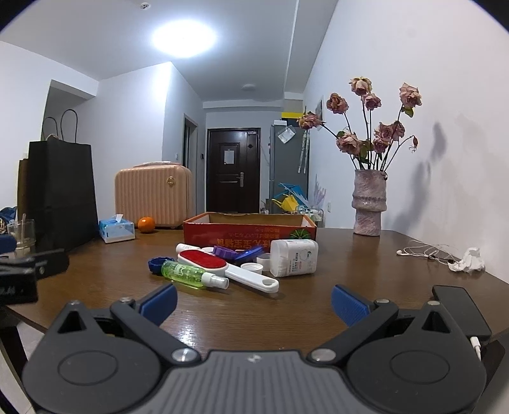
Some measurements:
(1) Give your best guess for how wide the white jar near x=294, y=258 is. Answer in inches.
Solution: Something like 3.6in.
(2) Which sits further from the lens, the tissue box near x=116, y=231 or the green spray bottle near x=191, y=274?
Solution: It's the tissue box.
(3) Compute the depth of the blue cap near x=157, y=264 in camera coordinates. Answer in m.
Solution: The camera is 0.419m from the blue cap near x=157, y=264.
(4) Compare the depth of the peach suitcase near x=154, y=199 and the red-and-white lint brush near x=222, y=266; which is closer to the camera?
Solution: the red-and-white lint brush
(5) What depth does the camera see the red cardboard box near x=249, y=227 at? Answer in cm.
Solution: 56.1cm.
